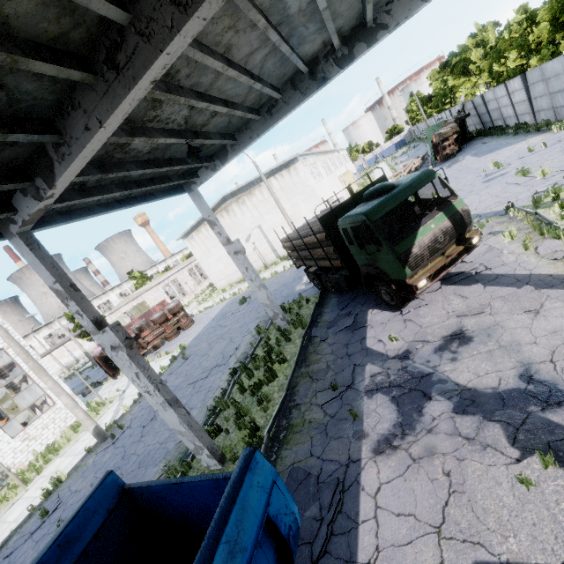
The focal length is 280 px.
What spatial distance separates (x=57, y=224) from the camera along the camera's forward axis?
738 centimetres

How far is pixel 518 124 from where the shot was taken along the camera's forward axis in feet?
73.9

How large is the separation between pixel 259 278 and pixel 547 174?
1360cm

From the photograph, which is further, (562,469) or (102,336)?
(102,336)

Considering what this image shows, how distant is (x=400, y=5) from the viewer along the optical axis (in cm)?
797

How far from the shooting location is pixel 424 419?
5727mm

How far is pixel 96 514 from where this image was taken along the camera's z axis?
3648mm

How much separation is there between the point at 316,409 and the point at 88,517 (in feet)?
17.6

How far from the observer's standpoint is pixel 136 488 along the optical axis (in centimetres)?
382

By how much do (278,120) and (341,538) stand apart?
37.6ft

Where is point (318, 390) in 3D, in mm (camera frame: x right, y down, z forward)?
(1078, 3208, 8312)

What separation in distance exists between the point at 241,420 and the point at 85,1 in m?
9.20

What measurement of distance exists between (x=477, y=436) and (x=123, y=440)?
14043 millimetres

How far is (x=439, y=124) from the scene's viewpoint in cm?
3109

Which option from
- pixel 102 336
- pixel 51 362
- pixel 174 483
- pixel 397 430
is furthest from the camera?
pixel 51 362

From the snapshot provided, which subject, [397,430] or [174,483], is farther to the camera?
[397,430]

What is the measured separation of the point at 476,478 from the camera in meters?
4.38

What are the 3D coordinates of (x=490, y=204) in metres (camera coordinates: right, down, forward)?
(9.71, -3.59, 13.14)

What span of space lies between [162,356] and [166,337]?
13.3 feet

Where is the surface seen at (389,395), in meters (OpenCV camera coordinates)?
(2.57, 2.72, 6.77)

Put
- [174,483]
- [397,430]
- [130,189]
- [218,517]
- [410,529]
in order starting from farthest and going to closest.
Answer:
[130,189]
[397,430]
[410,529]
[174,483]
[218,517]

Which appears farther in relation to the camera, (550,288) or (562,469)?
(550,288)

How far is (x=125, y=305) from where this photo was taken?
141 ft
